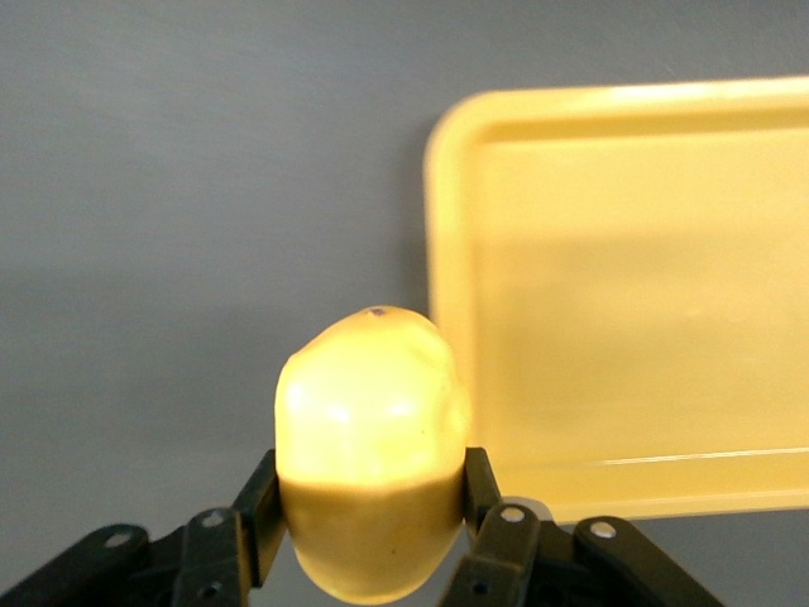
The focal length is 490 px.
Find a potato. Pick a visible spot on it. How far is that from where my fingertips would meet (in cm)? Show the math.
Where the fingertips would meet: at (377, 494), depth ~ 16.4 cm
Potato: at (371, 416), depth ~ 13.0 cm
Ahead = object depth - fingertip depth = 13.0 - 16.4 = -3.4 cm
Right of the fingertips ~ 0.0 cm
Down from the fingertips ~ -3.4 cm
Distance = sqrt(ahead**2 + right**2 + down**2) = sqrt((-3.4)**2 + 0.0**2 + (-3.4)**2) = 4.8 cm
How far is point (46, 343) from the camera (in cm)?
30.6
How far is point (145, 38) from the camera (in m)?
0.26
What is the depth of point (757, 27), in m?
0.26
